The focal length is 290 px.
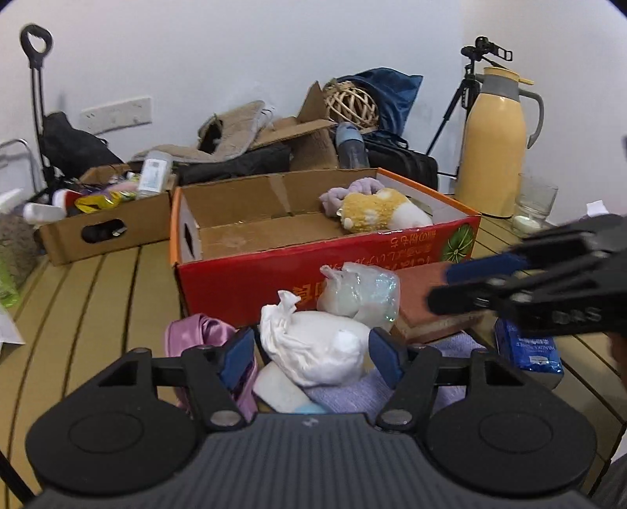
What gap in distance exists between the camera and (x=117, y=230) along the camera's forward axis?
337mm

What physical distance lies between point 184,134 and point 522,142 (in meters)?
0.933

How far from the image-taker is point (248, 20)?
70.5 centimetres

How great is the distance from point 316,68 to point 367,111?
254 millimetres

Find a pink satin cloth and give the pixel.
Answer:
(204, 333)

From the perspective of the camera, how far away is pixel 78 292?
26.4 centimetres

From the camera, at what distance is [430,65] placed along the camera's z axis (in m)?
1.031

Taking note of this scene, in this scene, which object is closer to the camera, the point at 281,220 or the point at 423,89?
the point at 281,220

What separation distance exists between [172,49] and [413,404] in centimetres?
103.5

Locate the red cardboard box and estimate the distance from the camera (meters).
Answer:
[274,282], 0.225 meters

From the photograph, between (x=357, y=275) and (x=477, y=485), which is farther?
(x=357, y=275)

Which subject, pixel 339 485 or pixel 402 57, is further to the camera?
pixel 402 57

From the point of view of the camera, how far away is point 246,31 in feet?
2.375

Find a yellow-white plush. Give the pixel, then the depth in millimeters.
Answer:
(380,215), 371 millimeters

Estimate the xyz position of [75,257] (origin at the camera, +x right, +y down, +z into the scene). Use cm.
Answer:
(-34.1, -0.6, 31.9)

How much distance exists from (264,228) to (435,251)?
0.234m

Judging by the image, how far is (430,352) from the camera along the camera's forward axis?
3.72 inches

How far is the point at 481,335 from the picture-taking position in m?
0.230

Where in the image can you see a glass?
(535, 200)

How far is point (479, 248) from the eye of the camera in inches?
15.08

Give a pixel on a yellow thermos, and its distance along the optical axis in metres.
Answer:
(496, 141), 0.440 metres

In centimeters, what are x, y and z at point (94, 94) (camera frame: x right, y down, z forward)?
(-69.0, -52.9, 61.5)

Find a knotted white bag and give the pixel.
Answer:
(314, 349)
